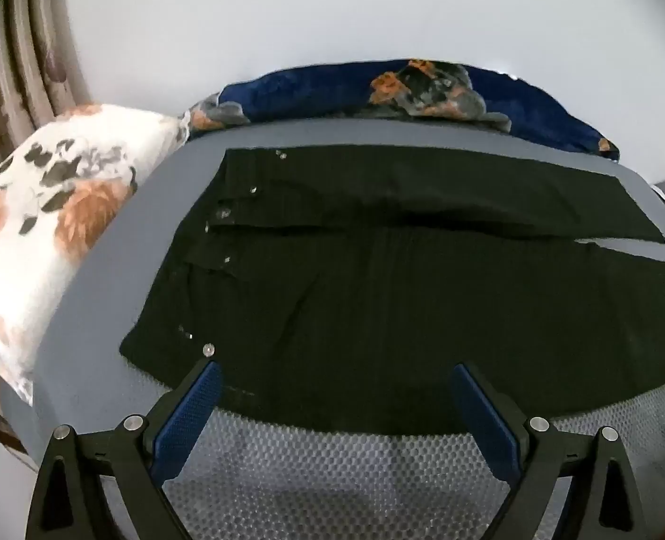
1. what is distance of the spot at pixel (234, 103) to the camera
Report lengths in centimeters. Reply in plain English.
It's roughly 50.1 centimeters from the lens.
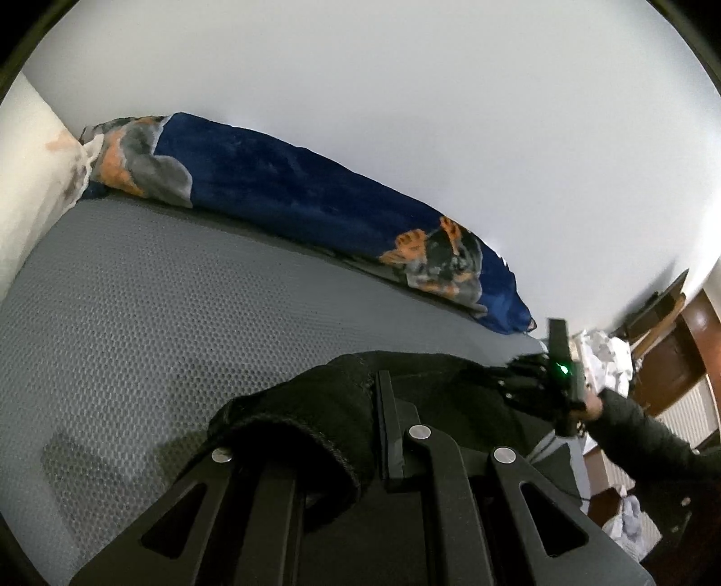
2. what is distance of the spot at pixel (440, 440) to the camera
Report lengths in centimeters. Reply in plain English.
It's roughly 7.6 centimeters from the lens.
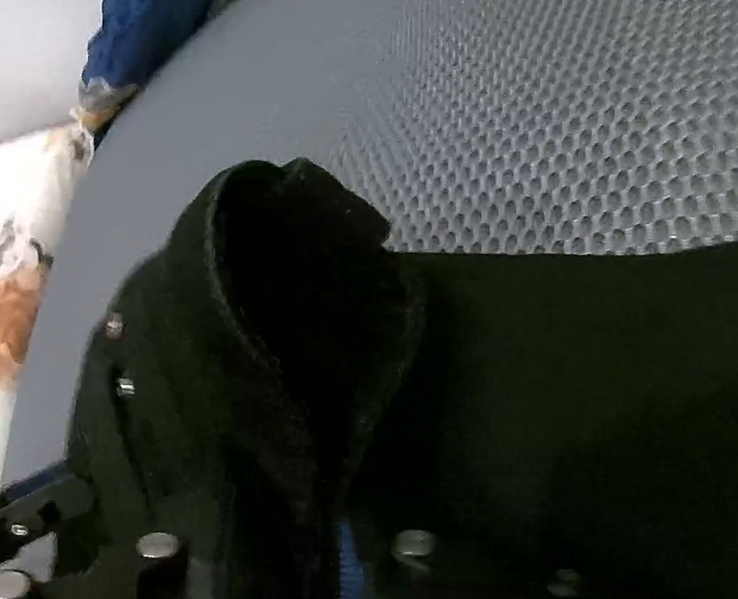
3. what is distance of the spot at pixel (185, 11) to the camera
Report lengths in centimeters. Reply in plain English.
It's roughly 40.8 centimeters from the lens.
